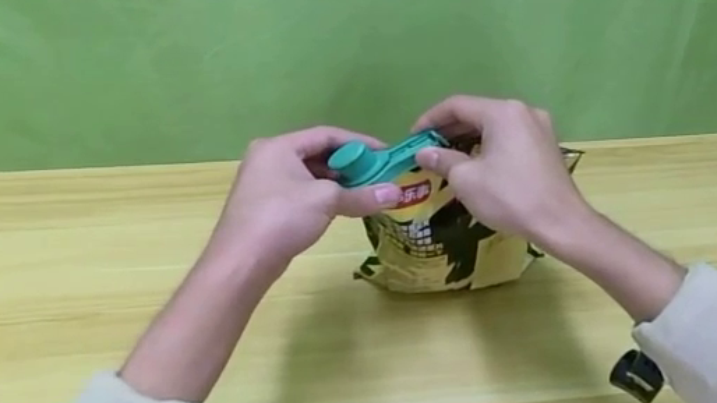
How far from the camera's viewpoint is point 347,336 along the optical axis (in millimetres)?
596

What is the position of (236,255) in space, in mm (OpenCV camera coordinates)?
(-65, 31, 404)

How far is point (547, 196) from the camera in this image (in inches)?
14.45

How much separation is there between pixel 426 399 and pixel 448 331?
0.221 feet

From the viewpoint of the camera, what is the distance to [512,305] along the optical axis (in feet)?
1.946

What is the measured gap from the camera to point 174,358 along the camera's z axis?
38.8cm

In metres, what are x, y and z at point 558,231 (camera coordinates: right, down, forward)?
(0.108, 0.019, 0.363)

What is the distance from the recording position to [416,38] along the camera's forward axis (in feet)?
2.139

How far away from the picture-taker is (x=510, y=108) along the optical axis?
1.314 feet

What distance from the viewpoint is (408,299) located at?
61.1 centimetres

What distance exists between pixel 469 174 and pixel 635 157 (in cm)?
39.9

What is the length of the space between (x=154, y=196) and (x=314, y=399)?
0.907ft

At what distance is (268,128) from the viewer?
0.747m

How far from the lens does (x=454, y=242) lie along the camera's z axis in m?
0.527

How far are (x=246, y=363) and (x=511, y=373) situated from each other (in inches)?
8.24

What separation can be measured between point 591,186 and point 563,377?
9.54 inches

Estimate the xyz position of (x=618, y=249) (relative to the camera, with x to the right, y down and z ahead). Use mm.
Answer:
(138, 30, 351)
